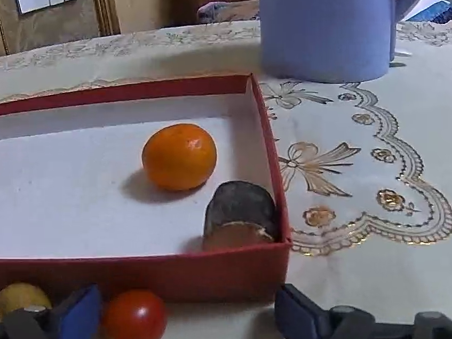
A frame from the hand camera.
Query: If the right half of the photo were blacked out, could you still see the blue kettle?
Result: no
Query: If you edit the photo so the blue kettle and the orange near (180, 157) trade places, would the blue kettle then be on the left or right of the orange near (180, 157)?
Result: left
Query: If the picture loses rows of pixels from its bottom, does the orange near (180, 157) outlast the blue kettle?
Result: no
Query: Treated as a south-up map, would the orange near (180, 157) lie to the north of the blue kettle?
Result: yes
